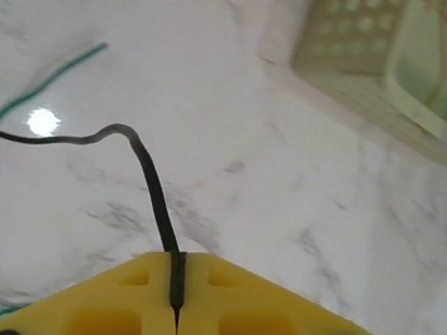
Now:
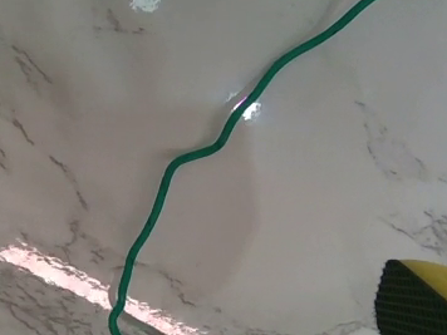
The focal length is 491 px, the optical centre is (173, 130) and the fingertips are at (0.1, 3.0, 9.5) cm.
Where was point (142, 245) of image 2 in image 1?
out of view
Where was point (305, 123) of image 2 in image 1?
[25, 148]
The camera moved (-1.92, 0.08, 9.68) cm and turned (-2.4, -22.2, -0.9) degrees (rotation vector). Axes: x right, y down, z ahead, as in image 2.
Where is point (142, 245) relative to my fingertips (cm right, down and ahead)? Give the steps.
In image 1: out of view, so can't triangulate
Estimated depth ≈ 15.6 cm
Right of the camera = (x − centre x) × depth ÷ focal length = (142 − 173) × 15.6 ÷ 491 = -1.0 cm
Down from the camera = (y − centre y) × depth ÷ focal length = (245 − 130) × 15.6 ÷ 491 = 3.7 cm
Offset = (right, down, depth) − fingertips = (-1.0, 3.7, 15.6) − (0.1, 3.0, 9.5) = (-1.1, 0.7, 6.1) cm
Would the fingertips close on that exact spot? no
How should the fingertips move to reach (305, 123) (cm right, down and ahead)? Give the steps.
In image 1: (25, 148)
Lens distortion: small
Without the rotation = (25, 148) rotated by (2.4, 22.2, 0.9) degrees = (220, 126)
Shift in x = 220 − 305 = -85 px
Pixels from centre = 220 − 173 = 47 px
Depth = (focal length × move right − pixels from centre × move ahead) ÷ shift = (491 × (-1.92) − 47 × 9.68) ÷ (-85) = (-942.72 − 454.96) ÷ (-85) = -1397.68 ÷ (-85) = 16.4 cm
Right of the camera = (x − centre x) × depth ÷ focal length = (305 − 173) × 16.4 ÷ 491 = 4.4 cm
Down from the camera = (y − centre y) × depth ÷ focal length = (123 − 130) × 16.4 ÷ 491 = -0.2 cm
Offset = (right, down, depth) − fingertips = (4.4, -0.2, 16.4) − (0.1, 3.0, 9.5) = (4.3, -3.2, 6.9) cm
Would the fingertips close on that exact spot? no
